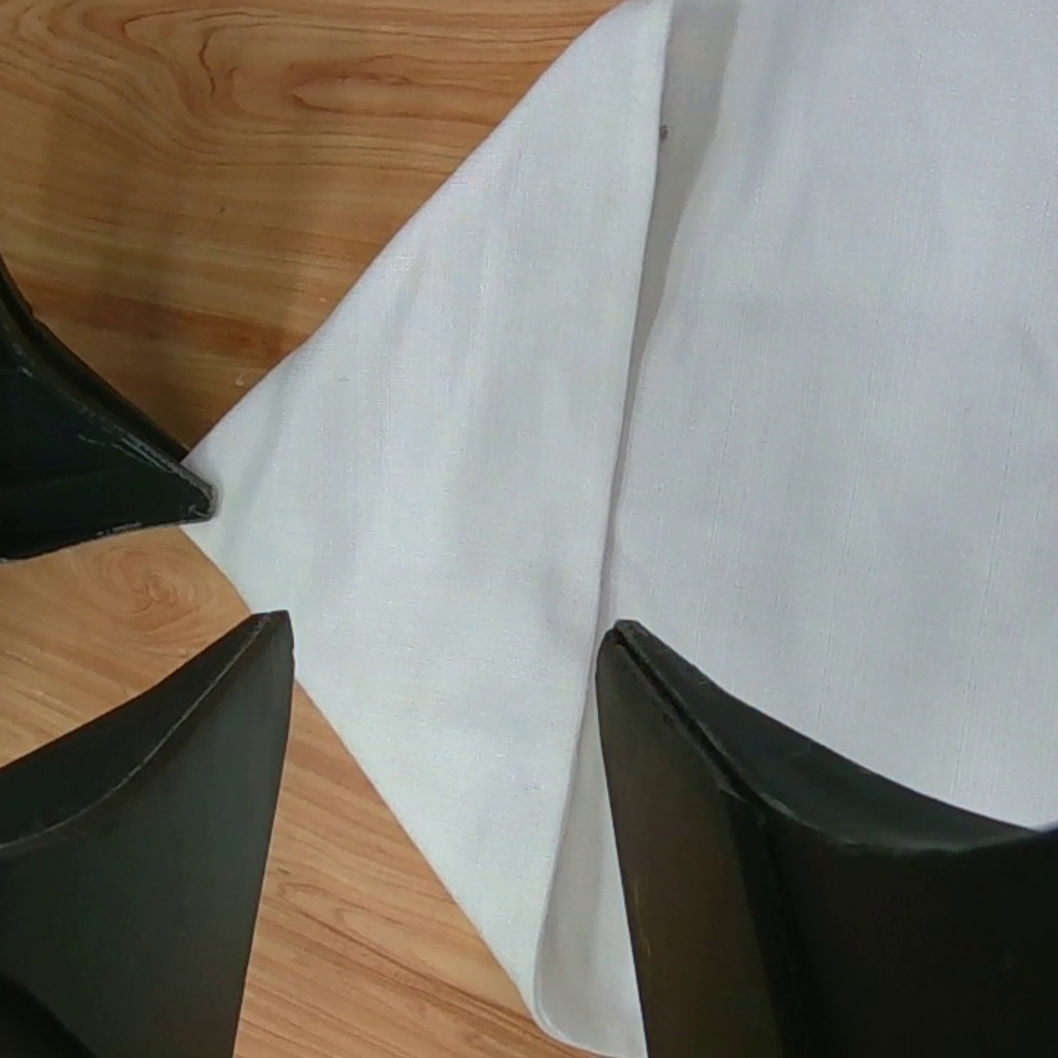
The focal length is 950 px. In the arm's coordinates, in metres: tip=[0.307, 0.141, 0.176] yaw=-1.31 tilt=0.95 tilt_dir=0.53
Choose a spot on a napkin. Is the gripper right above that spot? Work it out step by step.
Napkin: pixel (863, 397)
Going straight down, the gripper lands at: (625, 590)
Offset right in the picture ≈ 0.070 m
Offset up in the picture ≈ 0.057 m
Picture right, in the arm's axes = (cos(yaw), sin(yaw)) = (cos(-1.31), sin(-1.31)) = (0.258, -0.966)
Picture up, in the arm's axes = (-sin(yaw), cos(yaw)) = (0.966, 0.258)
Move = offset right · picture right + offset up · picture up = 0.070 · (0.258, -0.966) + 0.057 · (0.966, 0.258) = (0.073, -0.053) m
New position = tip + move = (0.307, 0.141) + (0.073, -0.053) = (0.380, 0.088) m
Length of the move = √(0.073² + (-0.053)²) = 0.090 m
Lined up (within 0.02 m)? 0.090 ≥ 0.02, so no
